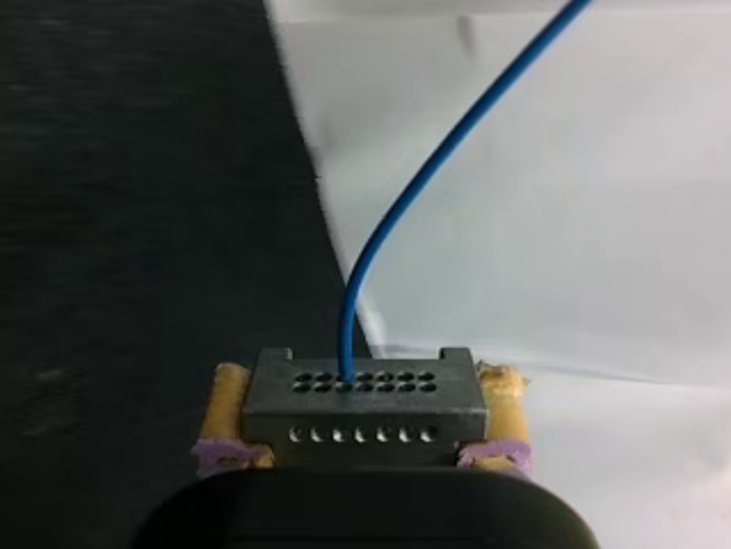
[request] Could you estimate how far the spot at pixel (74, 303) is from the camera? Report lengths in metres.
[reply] 0.351
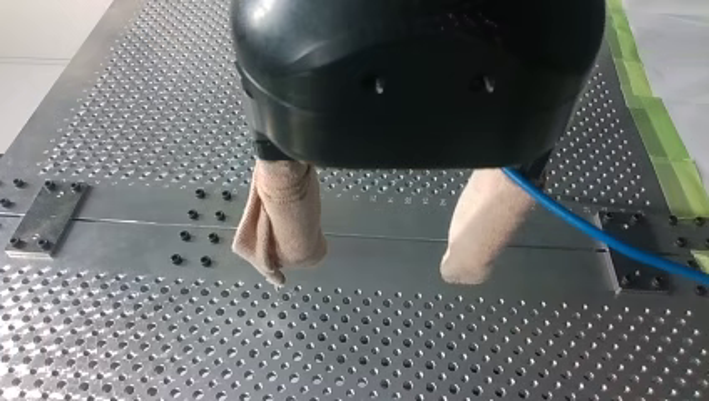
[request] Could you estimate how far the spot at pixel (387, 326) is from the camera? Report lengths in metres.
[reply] 0.483
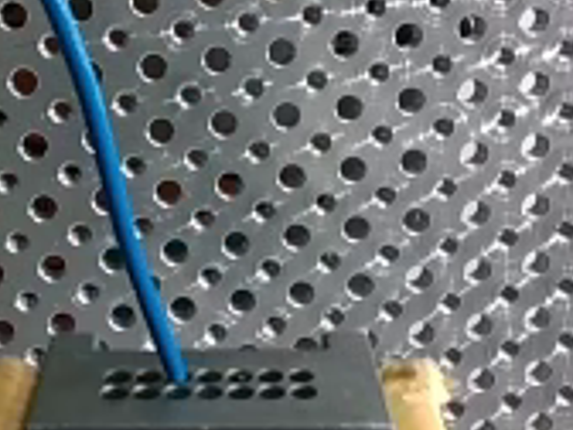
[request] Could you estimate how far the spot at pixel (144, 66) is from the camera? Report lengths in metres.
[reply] 0.311
